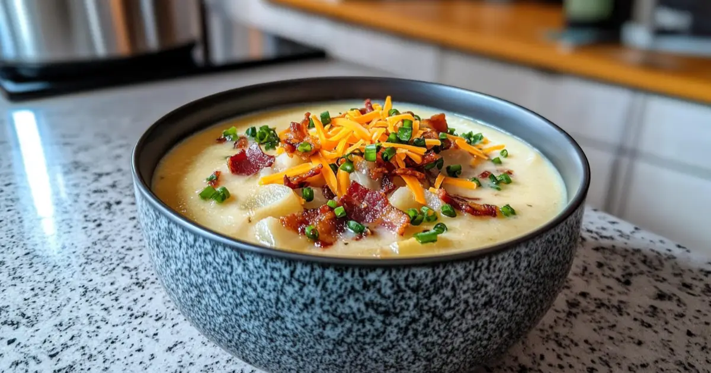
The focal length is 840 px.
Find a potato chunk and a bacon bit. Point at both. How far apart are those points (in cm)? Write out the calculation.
Potato chunk: pixel (271, 202), depth ~ 29.6 cm
Bacon bit: pixel (373, 208), depth ~ 28.9 cm
Gap in the image plane ~ 3.6 cm
Depth gap = 29.6 - 28.9 = 0.7 cm
Distance = sqrt(gap in the image plane**2 + depth gap**2) = sqrt(3.6**2 + 0.7**2) = 3.7 cm
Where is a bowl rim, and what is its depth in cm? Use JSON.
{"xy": [348, 260], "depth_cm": 22.9}
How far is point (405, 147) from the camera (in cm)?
30.8
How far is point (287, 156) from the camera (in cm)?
31.9
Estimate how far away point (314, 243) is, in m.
0.28
